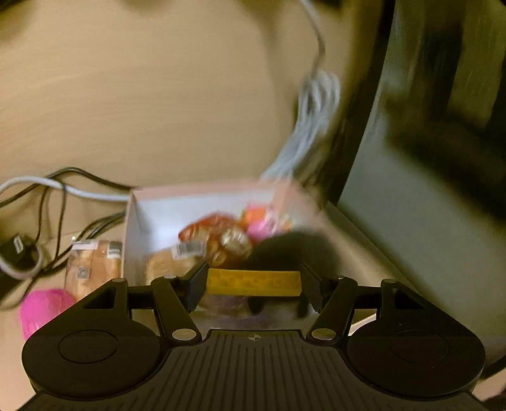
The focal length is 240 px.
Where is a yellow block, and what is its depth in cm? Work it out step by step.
Pixel: (222, 281)
Opposite edges: (253, 295), (254, 270)
Size in the image = √((254 − 253)² + (295 − 270)²) = 25 px
Real size ≈ 1.6 cm
Depth = focal length × real size ÷ size in the image = 240 × 1.6 ÷ 25 = 15.4 cm
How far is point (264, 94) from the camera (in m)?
0.268
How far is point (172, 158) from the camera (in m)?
0.267
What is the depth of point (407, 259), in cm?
24.0
